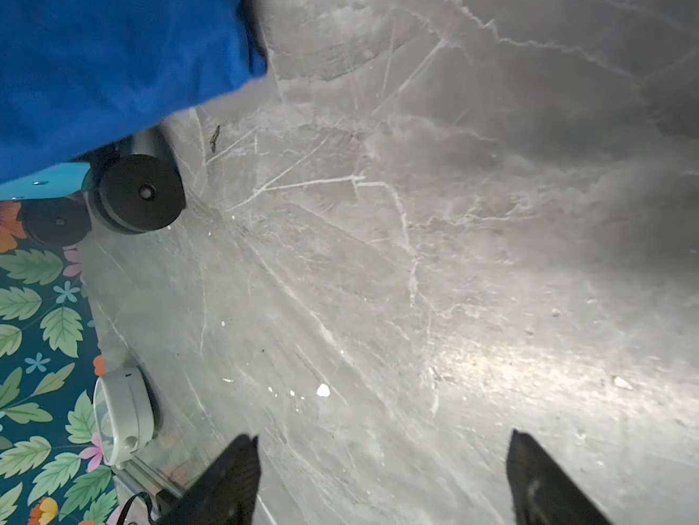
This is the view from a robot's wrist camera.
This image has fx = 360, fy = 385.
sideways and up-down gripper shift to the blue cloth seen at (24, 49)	left by 0.159 m, then up by 0.088 m
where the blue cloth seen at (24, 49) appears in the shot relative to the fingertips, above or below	above
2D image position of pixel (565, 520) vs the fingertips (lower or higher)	lower
